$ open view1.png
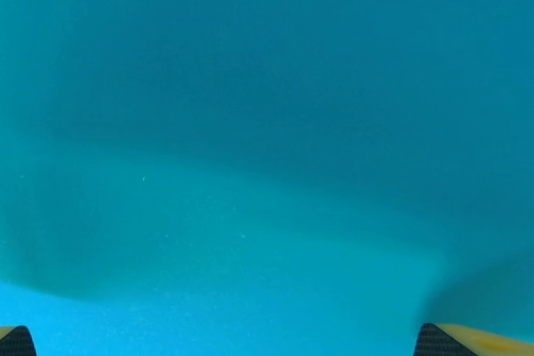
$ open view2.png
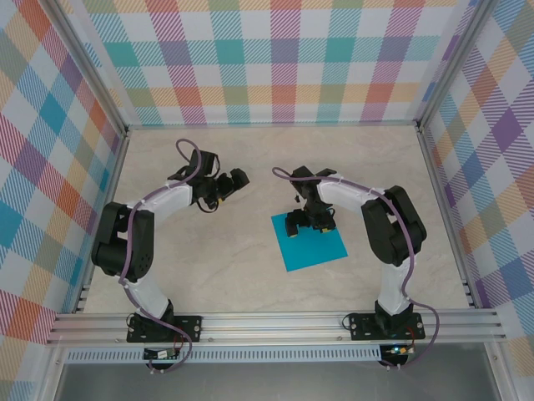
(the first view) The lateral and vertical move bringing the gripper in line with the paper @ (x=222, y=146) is 0 mm to the left and 45 mm up.
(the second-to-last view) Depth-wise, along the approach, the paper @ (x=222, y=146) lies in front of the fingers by 8 mm.
